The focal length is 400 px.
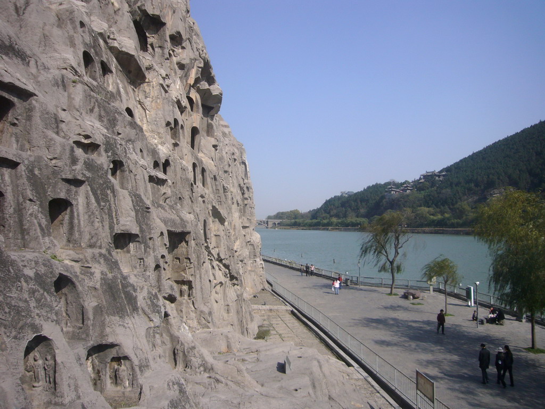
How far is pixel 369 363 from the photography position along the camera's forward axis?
47.0 feet

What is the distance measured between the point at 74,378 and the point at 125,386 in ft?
4.84

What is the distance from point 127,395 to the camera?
23.3ft

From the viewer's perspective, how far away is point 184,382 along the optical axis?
8242 millimetres

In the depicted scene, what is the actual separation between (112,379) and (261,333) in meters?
12.6

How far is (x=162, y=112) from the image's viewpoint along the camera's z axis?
49.0 ft

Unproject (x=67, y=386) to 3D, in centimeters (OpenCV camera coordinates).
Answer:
(-304, 269, 585)

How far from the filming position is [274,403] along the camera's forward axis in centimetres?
903

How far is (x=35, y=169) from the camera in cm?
678

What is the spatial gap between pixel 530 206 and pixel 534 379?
7822 mm

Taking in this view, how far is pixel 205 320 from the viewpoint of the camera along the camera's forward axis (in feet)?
46.9

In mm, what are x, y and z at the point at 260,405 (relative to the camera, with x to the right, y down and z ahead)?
(-265, 4446, 8750)

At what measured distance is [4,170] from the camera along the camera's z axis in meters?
6.27

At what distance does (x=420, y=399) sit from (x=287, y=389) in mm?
3880

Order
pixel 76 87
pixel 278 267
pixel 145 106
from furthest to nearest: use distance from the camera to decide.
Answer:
pixel 278 267 → pixel 145 106 → pixel 76 87

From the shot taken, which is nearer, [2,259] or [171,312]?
[2,259]

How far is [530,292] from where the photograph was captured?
1477cm

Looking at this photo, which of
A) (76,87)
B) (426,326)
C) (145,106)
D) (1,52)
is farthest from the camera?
(426,326)

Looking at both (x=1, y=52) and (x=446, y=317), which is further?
(x=446, y=317)

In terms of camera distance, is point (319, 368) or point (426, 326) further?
point (426, 326)

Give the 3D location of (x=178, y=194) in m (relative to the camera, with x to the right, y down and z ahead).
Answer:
(-3.52, -0.39, 14.83)

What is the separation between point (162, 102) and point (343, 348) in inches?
481

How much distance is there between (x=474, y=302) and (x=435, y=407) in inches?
651
